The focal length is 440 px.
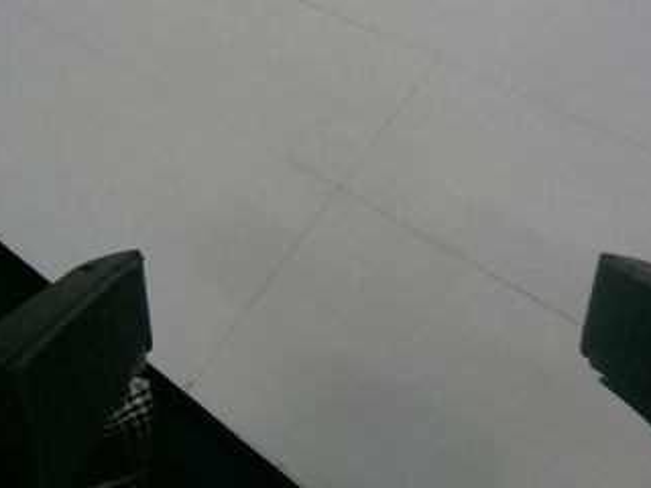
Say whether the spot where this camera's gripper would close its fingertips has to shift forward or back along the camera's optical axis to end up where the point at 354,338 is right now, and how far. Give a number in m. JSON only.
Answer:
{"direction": "forward", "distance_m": 0.066}

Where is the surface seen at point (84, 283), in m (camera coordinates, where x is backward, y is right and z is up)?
(-0.076, -0.042, -0.007)

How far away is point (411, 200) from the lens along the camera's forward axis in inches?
7.91

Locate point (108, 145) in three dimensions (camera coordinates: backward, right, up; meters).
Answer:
(-0.225, -0.111, 0.051)

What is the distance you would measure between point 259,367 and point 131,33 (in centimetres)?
20.9

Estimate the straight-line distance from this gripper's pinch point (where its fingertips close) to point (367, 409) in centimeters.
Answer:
8.0

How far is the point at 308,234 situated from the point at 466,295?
72 millimetres

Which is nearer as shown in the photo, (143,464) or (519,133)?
(143,464)

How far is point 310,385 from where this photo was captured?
0.173 meters

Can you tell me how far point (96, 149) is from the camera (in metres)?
0.225

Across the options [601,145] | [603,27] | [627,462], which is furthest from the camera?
[603,27]

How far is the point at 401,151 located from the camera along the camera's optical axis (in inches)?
8.32

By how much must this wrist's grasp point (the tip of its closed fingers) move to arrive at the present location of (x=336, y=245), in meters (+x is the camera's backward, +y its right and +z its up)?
(-0.082, -0.003, 0.006)

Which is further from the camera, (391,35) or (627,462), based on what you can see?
(391,35)

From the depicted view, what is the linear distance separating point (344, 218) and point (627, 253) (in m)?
0.120

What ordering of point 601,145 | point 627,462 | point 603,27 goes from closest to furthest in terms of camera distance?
point 627,462 < point 601,145 < point 603,27

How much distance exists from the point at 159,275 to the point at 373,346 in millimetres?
98

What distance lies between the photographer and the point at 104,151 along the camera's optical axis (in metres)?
0.224

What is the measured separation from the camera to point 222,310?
7.36 inches

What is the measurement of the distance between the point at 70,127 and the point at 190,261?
0.355 ft

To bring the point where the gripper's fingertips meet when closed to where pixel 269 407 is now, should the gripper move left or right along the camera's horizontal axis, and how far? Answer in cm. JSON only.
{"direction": "left", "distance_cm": 3.0}

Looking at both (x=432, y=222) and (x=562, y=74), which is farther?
(x=562, y=74)

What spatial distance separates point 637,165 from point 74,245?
0.856ft

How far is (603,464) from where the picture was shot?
156 mm

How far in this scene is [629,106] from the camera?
0.213 metres

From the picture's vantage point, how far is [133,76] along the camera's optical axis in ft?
0.796

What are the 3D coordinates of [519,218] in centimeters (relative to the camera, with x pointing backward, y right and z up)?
(-19.4, 8.5, 1.1)
